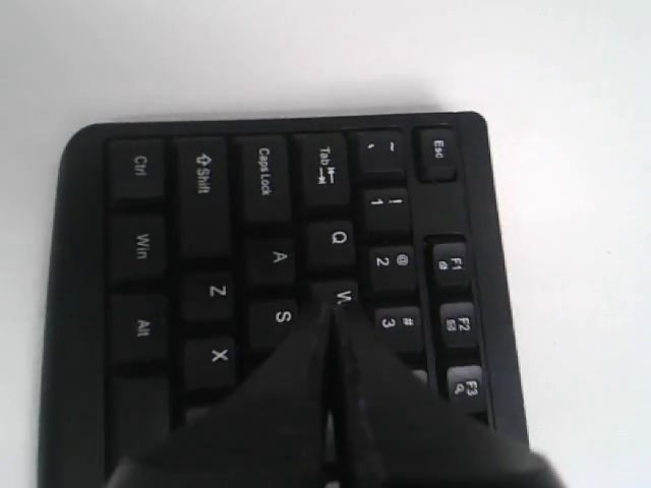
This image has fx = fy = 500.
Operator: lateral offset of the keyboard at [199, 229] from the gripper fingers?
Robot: 3.9 centimetres to the left
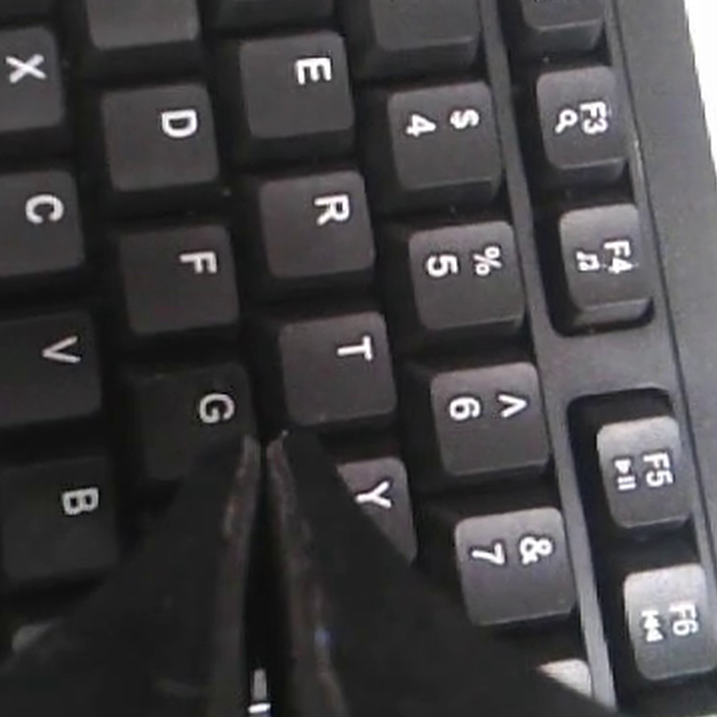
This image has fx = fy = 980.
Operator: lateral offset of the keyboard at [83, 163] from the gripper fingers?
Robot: 2.3 centimetres to the left
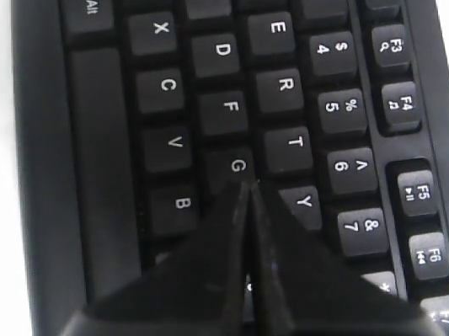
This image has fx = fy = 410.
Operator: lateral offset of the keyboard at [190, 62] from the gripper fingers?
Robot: 1.8 centimetres to the left
